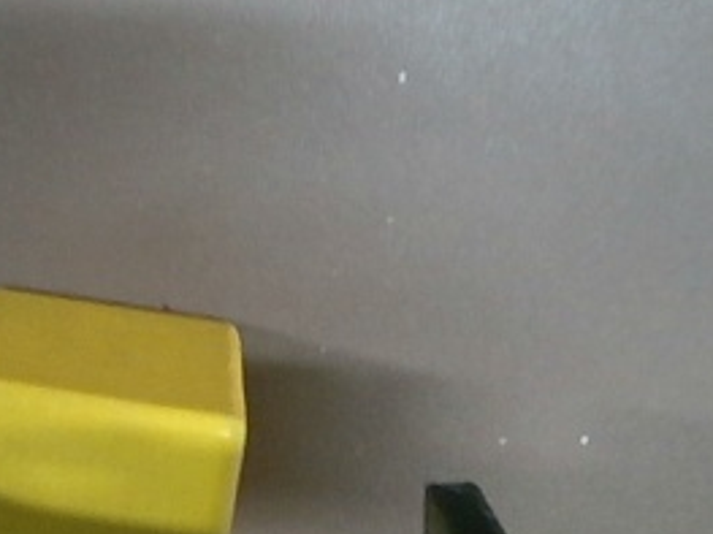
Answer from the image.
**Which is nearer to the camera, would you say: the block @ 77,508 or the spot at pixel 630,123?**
the block @ 77,508

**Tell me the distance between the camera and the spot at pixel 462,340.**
approximately 0.221 m

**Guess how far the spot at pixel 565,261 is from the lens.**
approximately 0.220 m

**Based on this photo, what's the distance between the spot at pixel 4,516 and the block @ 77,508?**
approximately 0.011 m

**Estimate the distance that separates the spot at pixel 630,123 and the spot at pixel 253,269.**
approximately 0.080 m

